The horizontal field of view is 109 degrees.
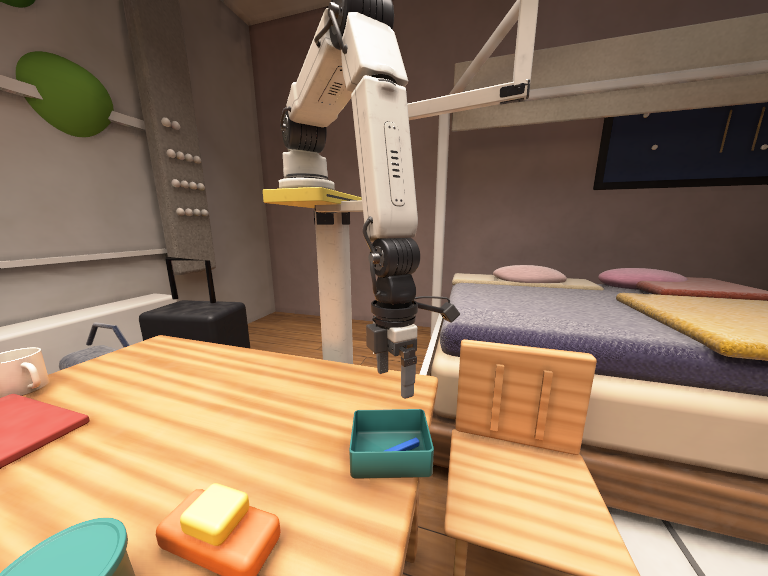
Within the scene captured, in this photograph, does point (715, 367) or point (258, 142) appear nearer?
point (715, 367)

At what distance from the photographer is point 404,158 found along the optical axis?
0.376 metres

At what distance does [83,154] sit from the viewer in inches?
57.94

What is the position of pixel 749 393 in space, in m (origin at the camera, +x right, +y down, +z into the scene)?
(1.047, 0.302, 0.787)

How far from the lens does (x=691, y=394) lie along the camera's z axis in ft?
2.612

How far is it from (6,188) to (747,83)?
362.5cm

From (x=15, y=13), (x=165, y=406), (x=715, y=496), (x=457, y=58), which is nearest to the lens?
(x=165, y=406)

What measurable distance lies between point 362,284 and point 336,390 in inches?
80.71

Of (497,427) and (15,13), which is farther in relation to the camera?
(15,13)

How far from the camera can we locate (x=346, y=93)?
20.27 inches

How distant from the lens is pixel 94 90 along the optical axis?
1.412m

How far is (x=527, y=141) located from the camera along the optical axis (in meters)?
2.048

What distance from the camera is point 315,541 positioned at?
0.343 metres

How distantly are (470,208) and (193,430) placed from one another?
224.0cm

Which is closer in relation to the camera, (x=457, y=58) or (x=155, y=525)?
(x=155, y=525)

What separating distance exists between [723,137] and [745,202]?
0.449 m

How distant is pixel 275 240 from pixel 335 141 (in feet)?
3.762

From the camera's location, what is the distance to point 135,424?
1.788 ft

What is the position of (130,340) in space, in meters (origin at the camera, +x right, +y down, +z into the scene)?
(-1.417, 0.294, 1.536)

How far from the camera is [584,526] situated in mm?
593

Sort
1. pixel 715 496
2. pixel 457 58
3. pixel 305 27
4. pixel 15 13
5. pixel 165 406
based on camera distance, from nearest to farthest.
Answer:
pixel 165 406 → pixel 715 496 → pixel 15 13 → pixel 457 58 → pixel 305 27

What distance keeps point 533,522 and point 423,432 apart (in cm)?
37.0

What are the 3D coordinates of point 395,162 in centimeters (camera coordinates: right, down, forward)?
(1.5, -16.8, 36.7)
